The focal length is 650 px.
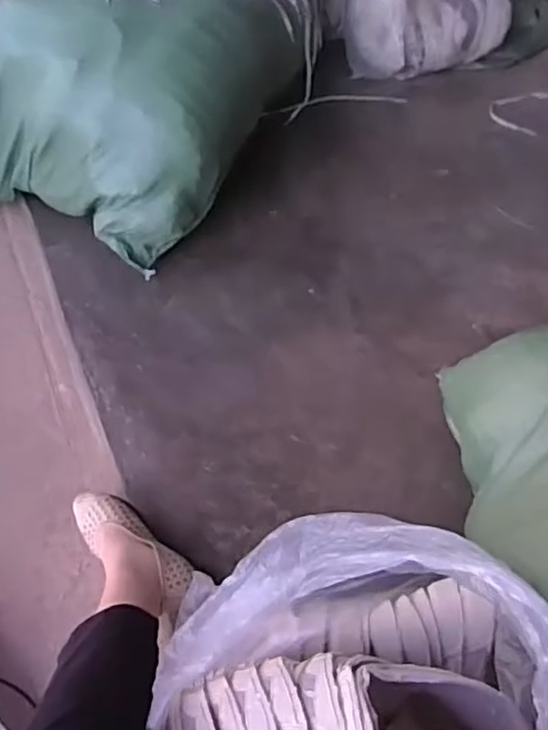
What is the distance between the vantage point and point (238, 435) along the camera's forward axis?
107.7cm

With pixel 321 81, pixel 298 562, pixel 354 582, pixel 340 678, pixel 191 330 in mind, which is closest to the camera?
pixel 340 678

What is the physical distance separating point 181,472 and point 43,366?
37.3 centimetres

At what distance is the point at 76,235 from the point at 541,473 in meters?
1.024

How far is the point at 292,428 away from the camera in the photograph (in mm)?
1086

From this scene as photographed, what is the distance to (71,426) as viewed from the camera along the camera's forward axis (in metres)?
1.127

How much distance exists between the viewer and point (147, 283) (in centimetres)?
134.4

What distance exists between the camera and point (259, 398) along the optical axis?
113.8 centimetres

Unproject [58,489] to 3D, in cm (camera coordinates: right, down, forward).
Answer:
(-34.5, 20.1, 105.1)

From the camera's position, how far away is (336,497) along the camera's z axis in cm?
103.2

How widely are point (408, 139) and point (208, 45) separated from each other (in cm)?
65.5

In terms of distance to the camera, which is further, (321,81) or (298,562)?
(321,81)

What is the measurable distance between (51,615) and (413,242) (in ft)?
3.318

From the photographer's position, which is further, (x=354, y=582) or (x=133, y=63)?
(x=133, y=63)

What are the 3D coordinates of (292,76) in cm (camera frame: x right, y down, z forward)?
(4.5, -65.0, 154.8)

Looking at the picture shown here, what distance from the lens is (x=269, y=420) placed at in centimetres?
110.1

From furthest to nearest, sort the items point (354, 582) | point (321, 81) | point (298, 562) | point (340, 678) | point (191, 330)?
point (321, 81)
point (191, 330)
point (354, 582)
point (298, 562)
point (340, 678)

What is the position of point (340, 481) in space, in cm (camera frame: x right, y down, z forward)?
(10.8, 18.9, 103.8)

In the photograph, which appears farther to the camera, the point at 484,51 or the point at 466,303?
the point at 484,51

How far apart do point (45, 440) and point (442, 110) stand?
1.302 m

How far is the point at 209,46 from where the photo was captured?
1156mm

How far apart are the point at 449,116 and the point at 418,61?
198 mm

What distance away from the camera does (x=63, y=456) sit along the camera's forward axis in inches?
42.89
